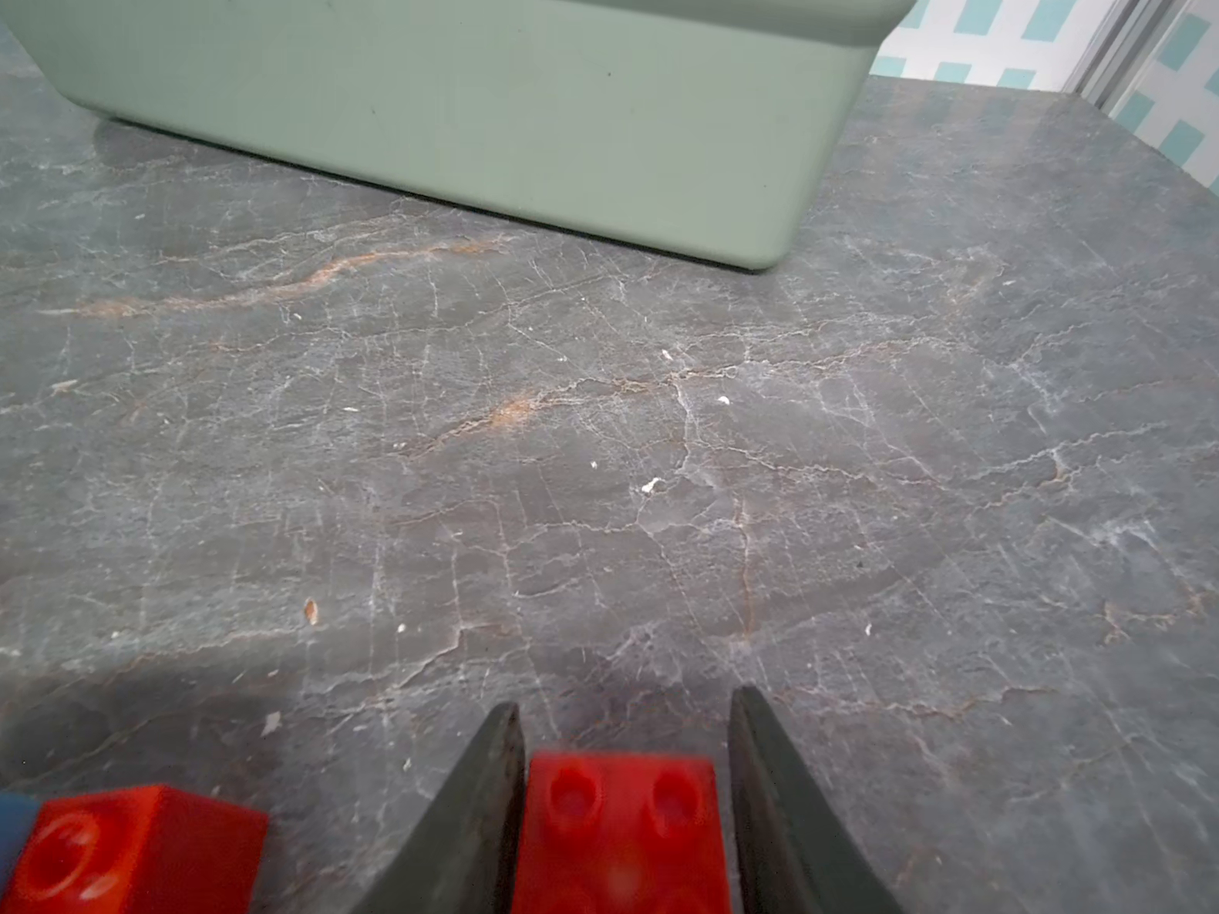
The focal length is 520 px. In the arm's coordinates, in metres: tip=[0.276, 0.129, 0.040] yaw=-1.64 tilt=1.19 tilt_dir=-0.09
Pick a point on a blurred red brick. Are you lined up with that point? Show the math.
Blurred red brick: at (616, 832)
Spot straight below the gripper: (616, 782)
Gap right in the image ≈ -0.002 m
Gap up in the image ≈ -0.014 m
Image right, in the arm's axes = (cos(yaw), sin(yaw)) = (cos(-1.64), sin(-1.64)) = (-0.069, -0.998)
Image up, in the arm's axes = (-sin(yaw), cos(yaw)) = (0.998, -0.069)
Move = gap right · image right + gap up · image up = -0.002 · (-0.069, -0.998) + (-0.014) · (0.998, -0.069) = (-0.014, 0.003) m
New position = tip + move = (0.276, 0.129) + (-0.014, 0.003) = (0.262, 0.132) m
Distance to move = √((-0.014)² + 0.003²) = 0.014 m
Lined up (within 0.02 m)? 0.014 < 0.02, so yes
